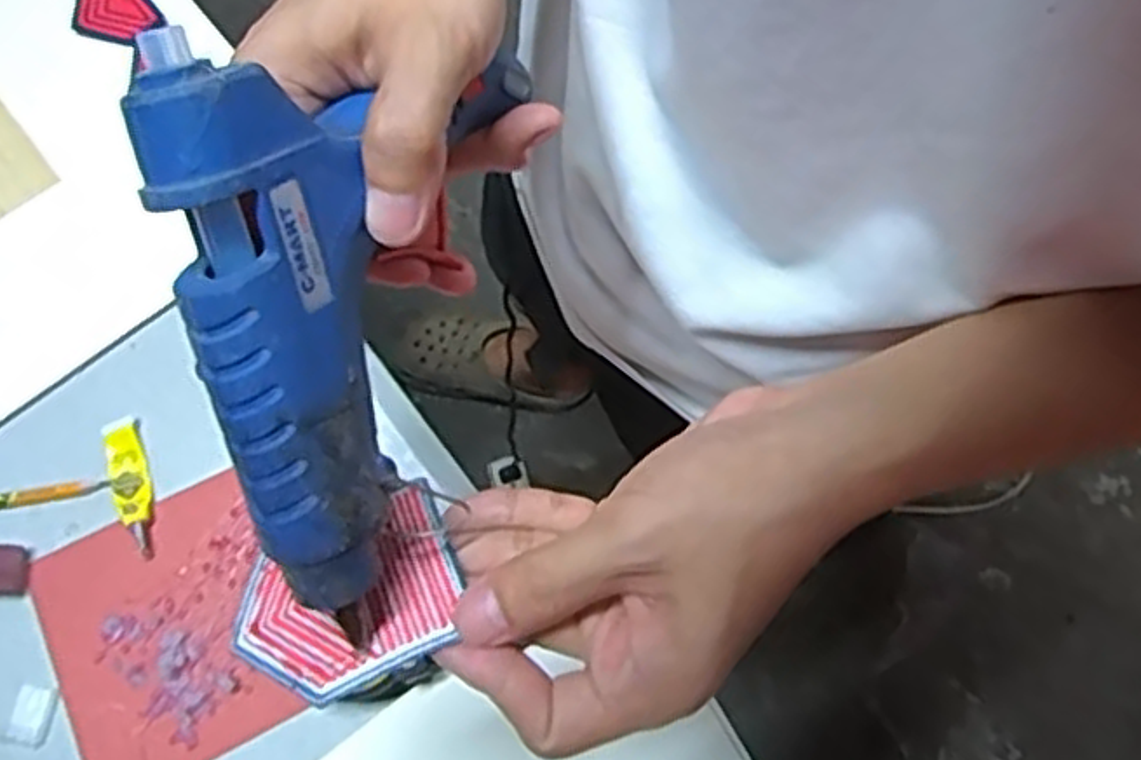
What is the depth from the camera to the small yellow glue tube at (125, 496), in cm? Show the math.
Opposite edges: (118, 421), (143, 557)
Actual size across the view ≈ 7.9 cm
Apparent size = sqrt((143 - 118)^2 + (557 - 421)^2) = 138 px
Focal length ≈ 1030 px
Depth = focal length * actual size / apparent size = 1030 * 7.9 / 138 = 59.0 cm
